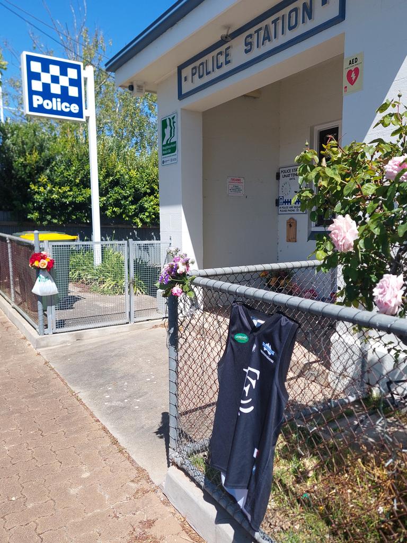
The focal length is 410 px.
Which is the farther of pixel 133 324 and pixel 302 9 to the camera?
pixel 133 324

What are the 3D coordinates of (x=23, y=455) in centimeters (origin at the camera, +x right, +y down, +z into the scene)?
(-144, 146, 329)

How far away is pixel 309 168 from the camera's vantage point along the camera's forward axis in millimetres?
2453

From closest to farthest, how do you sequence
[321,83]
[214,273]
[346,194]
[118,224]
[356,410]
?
[346,194]
[214,273]
[356,410]
[321,83]
[118,224]

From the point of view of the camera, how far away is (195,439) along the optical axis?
311 cm

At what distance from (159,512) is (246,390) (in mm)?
1233

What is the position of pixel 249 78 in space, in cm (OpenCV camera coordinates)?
(58, -240, 514)

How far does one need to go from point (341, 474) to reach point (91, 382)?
123 inches

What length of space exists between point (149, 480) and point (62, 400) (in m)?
1.68

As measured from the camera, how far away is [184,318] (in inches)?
109

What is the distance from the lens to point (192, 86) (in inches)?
244

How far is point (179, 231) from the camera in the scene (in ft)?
21.9

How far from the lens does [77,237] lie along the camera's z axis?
7531 millimetres

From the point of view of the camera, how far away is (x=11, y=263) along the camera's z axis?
7461 millimetres

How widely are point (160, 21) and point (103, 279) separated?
12.4ft

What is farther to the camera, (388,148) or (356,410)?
(356,410)

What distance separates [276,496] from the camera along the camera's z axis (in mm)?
2285

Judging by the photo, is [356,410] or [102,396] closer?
[356,410]

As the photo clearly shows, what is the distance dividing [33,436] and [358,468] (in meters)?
2.66

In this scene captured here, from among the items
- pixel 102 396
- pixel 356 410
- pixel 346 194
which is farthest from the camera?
pixel 102 396

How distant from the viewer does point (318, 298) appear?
5523mm

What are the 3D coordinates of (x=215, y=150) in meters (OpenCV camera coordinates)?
(0.21, -2.06, 7.01)

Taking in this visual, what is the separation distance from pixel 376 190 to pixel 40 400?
12.3ft
